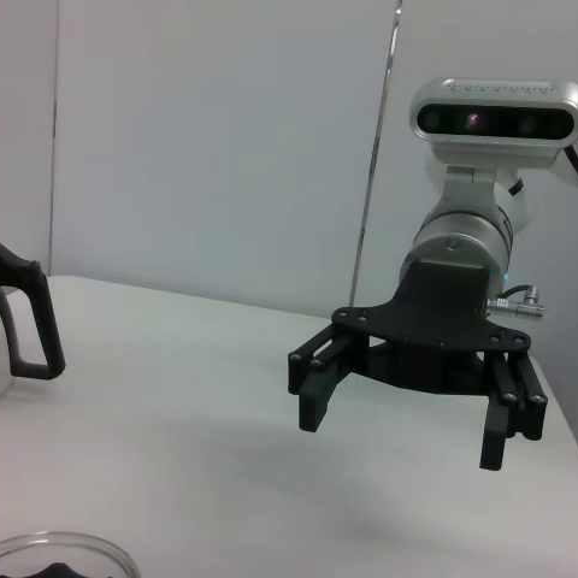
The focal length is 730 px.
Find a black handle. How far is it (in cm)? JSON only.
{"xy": [5, 270], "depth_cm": 53.7}
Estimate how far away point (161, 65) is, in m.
0.861
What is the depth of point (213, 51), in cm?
84.7
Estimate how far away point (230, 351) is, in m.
0.737
